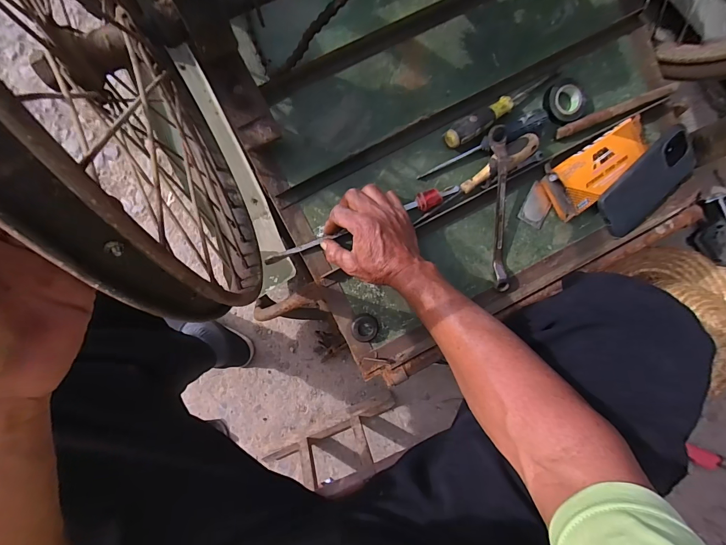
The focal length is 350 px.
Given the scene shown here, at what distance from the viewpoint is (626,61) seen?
1.689 feet

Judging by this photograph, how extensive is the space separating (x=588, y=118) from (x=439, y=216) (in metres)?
0.255

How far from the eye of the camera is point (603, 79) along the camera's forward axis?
50.6 centimetres

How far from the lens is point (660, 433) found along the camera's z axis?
28.6 centimetres

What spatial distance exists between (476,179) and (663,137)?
0.293 m

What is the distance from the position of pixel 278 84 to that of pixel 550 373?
44.9cm

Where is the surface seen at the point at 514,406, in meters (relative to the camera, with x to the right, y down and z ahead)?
(0.127, 0.112, 0.291)

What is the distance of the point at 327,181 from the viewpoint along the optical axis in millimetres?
466

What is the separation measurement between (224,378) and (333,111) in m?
0.596

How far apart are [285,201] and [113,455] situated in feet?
1.066

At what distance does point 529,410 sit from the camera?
0.282m

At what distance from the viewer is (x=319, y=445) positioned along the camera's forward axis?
74.5cm

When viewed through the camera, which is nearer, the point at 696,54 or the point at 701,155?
the point at 696,54

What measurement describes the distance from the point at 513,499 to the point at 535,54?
1.797 feet

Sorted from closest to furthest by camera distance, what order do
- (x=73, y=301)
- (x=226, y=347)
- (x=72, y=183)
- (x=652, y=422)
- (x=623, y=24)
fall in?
(x=72, y=183) < (x=73, y=301) < (x=652, y=422) < (x=623, y=24) < (x=226, y=347)

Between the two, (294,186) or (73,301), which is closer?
(73,301)

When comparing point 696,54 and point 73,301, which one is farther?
point 696,54

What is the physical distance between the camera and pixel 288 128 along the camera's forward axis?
45.5 cm

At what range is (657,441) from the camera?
0.286 metres

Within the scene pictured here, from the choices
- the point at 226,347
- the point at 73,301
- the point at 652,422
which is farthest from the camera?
the point at 226,347

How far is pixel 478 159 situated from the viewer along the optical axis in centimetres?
49.0

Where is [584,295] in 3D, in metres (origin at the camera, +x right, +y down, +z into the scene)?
(0.236, 0.025, 0.368)

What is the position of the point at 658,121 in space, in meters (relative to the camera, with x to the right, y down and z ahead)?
(0.457, -0.234, 0.536)
